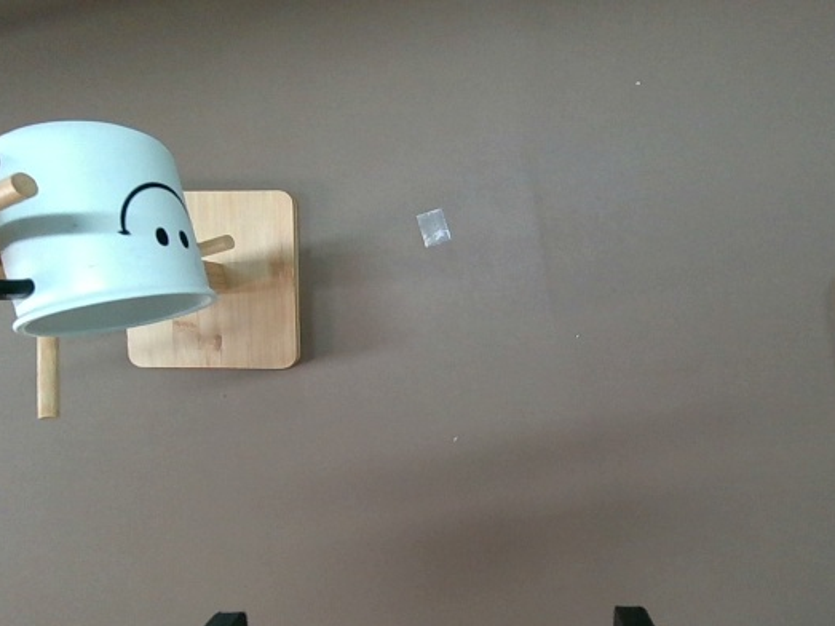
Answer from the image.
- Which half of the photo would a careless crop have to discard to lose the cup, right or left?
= left
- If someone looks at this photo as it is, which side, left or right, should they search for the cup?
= left
